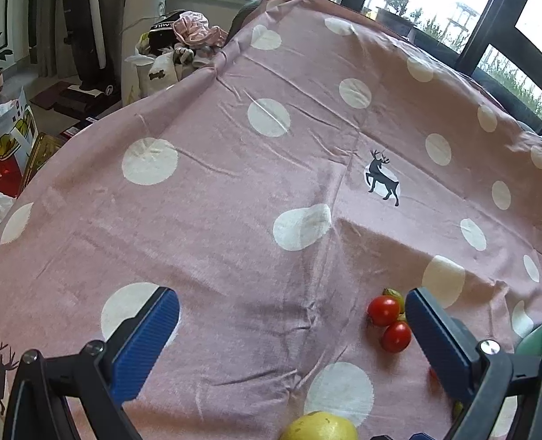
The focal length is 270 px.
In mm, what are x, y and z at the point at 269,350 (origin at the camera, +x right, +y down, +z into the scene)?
(-3, 97, 186)

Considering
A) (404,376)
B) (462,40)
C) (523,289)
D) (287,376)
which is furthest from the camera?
(462,40)

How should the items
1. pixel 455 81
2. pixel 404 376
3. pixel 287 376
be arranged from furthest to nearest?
1. pixel 455 81
2. pixel 404 376
3. pixel 287 376

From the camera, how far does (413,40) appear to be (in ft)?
3.026

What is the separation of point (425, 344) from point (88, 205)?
301 millimetres

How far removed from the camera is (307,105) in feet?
1.346

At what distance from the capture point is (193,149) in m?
0.316

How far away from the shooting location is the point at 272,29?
0.429 m

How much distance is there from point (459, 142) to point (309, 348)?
51.5cm

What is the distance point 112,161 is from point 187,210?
110 millimetres

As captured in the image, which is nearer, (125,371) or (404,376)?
(125,371)

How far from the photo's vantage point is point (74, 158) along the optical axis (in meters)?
0.246

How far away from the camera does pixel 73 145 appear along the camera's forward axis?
264 mm

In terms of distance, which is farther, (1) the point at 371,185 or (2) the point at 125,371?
(1) the point at 371,185

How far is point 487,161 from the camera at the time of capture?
17.63 inches

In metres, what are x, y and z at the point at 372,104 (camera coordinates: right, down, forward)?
(0.184, -0.214, 0.446)

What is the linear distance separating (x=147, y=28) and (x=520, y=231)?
4.151 ft

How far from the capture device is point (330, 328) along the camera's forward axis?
0.221 meters

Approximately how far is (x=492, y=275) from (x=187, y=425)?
1.455ft

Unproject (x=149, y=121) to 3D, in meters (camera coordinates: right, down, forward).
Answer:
(-0.150, -0.118, 0.292)

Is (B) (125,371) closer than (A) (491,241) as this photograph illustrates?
Yes

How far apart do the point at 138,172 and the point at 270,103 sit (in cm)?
22.2

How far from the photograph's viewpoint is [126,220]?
0.247 metres
